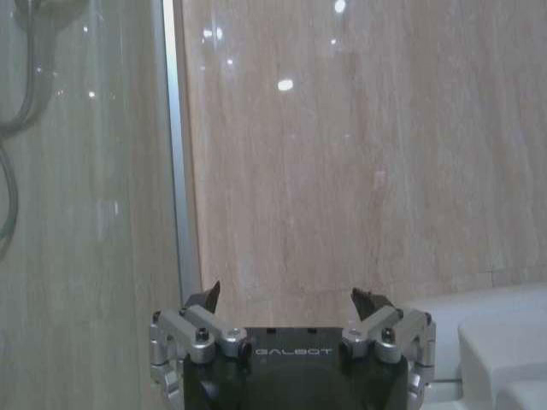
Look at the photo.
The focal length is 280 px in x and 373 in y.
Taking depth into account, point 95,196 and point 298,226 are 45 centimeters apart.
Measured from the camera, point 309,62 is 58 centimeters away.
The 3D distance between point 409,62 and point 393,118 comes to 9 centimeters.
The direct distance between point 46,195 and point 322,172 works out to 62 centimeters.
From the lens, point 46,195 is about 62 centimeters away.
